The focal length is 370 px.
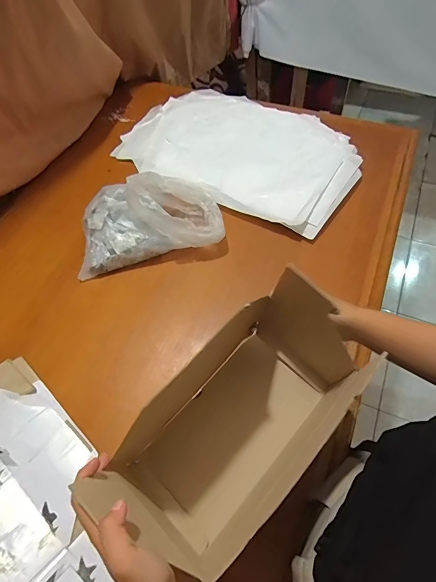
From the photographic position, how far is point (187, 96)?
93.9 centimetres

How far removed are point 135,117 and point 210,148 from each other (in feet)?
0.89

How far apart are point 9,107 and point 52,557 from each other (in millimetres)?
766

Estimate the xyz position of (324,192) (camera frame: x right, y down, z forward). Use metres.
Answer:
(0.208, -0.193, 0.715)

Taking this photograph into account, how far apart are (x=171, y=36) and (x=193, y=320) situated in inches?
36.88

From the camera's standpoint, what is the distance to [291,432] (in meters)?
0.53

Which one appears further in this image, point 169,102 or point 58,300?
point 169,102

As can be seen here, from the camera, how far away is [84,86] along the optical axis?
0.81m

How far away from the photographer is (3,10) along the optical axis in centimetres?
61.1

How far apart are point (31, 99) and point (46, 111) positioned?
1.75 inches

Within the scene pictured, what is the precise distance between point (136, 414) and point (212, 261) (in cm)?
30.4

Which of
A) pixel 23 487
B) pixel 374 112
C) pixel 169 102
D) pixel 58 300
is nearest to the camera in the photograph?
pixel 23 487

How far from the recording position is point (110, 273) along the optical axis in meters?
0.68

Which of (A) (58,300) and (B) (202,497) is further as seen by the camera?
(A) (58,300)

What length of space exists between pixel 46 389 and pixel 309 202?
22.03 inches

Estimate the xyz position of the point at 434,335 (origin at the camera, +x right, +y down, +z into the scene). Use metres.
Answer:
(0.239, 0.049, 0.404)

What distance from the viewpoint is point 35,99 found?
2.453 feet

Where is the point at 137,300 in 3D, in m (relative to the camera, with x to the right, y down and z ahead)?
(-0.142, 0.018, 0.648)

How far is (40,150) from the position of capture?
0.83m

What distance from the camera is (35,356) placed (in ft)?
1.96

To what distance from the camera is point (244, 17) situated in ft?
3.57

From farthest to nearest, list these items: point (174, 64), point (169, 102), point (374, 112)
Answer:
1. point (374, 112)
2. point (174, 64)
3. point (169, 102)
